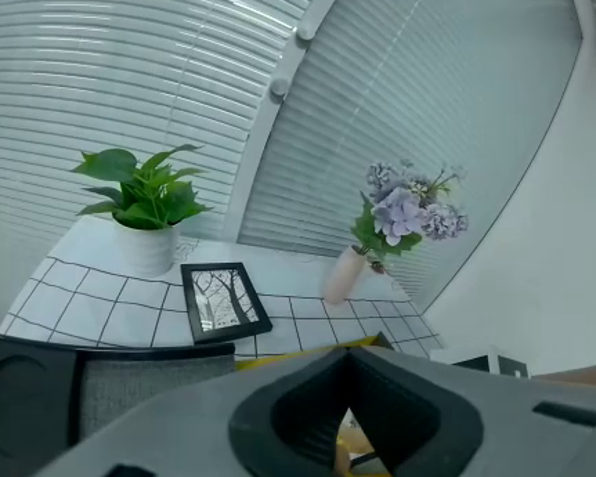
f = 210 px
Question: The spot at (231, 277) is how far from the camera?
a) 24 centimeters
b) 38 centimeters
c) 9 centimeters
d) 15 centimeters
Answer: b

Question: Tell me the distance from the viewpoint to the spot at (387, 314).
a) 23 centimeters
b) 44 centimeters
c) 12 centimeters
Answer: b

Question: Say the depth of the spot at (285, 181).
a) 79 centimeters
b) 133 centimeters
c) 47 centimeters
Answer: c

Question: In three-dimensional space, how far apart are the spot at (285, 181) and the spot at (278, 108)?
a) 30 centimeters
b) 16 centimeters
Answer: b

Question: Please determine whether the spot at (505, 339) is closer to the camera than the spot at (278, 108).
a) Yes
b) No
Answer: b

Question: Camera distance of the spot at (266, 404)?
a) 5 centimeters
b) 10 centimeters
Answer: a

